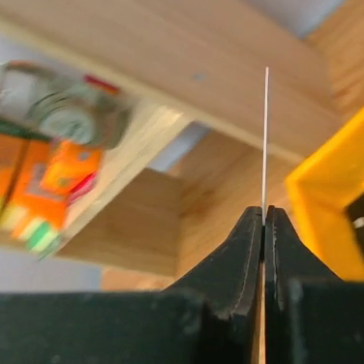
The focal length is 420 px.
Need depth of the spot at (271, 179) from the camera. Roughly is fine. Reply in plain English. It's roughly 57 centimetres from the lens.
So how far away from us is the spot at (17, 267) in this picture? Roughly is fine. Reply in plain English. I'd estimate 101 centimetres.
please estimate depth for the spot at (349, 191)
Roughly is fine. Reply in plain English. Its depth is about 42 centimetres.
